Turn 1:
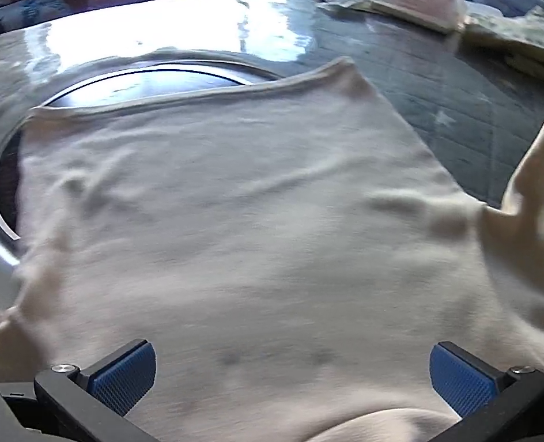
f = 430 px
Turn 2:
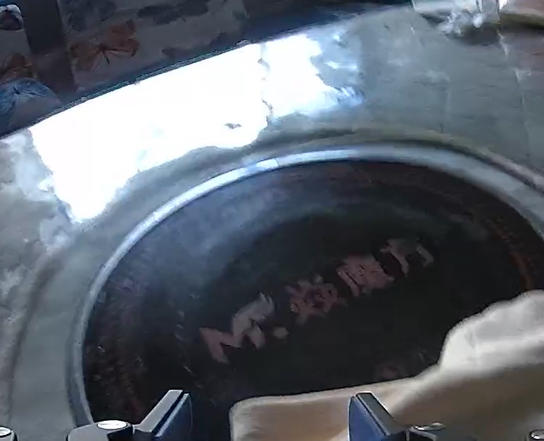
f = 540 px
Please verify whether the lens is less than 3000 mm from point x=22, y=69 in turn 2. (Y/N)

Y

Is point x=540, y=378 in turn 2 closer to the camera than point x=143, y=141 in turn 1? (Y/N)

Y

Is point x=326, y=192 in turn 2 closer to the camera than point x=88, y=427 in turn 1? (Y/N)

N

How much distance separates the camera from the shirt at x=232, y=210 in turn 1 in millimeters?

about 250 mm

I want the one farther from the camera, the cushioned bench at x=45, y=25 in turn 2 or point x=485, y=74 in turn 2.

the cushioned bench at x=45, y=25 in turn 2

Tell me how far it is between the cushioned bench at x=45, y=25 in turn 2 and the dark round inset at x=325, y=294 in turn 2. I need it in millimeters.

about 1669 mm

